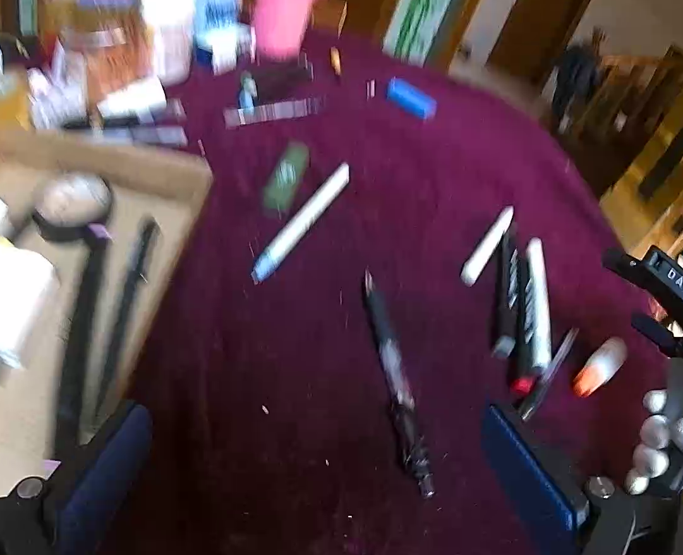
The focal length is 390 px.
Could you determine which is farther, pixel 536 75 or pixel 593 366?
pixel 536 75

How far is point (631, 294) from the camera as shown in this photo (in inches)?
15.59

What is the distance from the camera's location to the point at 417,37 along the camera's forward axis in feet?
4.044

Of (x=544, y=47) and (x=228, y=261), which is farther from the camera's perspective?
(x=544, y=47)

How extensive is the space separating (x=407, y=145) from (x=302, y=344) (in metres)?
0.289

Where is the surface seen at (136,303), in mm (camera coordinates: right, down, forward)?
(-115, 14, 197)

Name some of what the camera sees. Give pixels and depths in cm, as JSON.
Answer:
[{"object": "blue box", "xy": [411, 98], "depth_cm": 49.0}, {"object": "pink bottle", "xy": [285, 15], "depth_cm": 43.5}, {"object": "round tape roll", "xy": [70, 201], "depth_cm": 21.0}, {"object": "black pen", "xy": [397, 385], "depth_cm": 22.1}, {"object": "long white marker", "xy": [302, 224], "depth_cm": 27.9}]

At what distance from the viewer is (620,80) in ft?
7.844

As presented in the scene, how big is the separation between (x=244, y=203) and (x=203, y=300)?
0.093 meters

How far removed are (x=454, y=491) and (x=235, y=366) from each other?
0.473 feet

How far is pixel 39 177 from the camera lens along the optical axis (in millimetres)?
231

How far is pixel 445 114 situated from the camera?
1.721 ft

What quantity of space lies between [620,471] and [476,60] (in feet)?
16.411

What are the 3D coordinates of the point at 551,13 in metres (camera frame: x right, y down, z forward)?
(2.668, -3.275, 3.485)

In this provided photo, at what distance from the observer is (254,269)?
246 millimetres

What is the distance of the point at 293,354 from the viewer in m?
0.219

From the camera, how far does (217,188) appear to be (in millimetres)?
283
